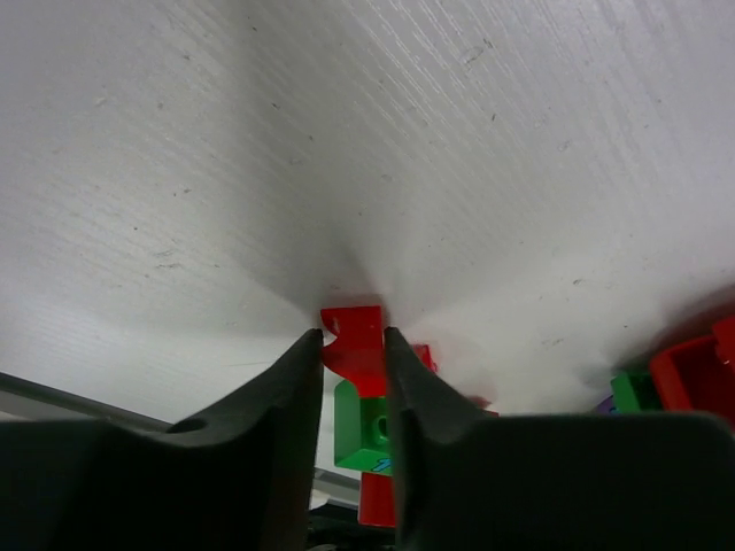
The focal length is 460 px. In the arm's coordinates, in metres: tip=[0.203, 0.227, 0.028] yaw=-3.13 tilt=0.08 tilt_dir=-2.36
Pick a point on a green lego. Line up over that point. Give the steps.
Green lego: at (361, 421)
Going straight down, the gripper lands at: (353, 337)
Gap right in the image ~ 0.001 m
Gap up in the image ~ -0.027 m
Image right, in the arm's axes = (cos(yaw), sin(yaw)) = (cos(-3.13), sin(-3.13)) = (-1.000, -0.012)
Image up, in the arm's axes = (-sin(yaw), cos(yaw)) = (0.012, -1.000)
Move = gap right * image right + gap up * image up = 0.001 * (-1.000, -0.012) + (-0.027) * (0.012, -1.000) = (-0.001, 0.027) m
New position = tip + move = (0.203, 0.227) + (-0.001, 0.027) = (0.202, 0.254) m
Distance to move = sqrt((-0.001)**2 + 0.027**2) = 0.027 m
Lined up already (within 0.02 m)? 0.027 >= 0.02, so no
